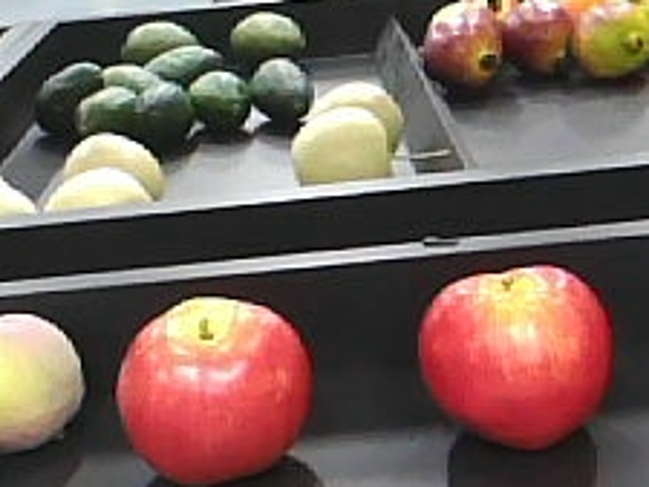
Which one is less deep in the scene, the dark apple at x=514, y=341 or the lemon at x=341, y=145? Should be the dark apple.
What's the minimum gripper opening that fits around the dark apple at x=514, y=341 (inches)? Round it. 4 in or so.
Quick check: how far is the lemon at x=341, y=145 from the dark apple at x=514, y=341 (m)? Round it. Close to 0.39 m.
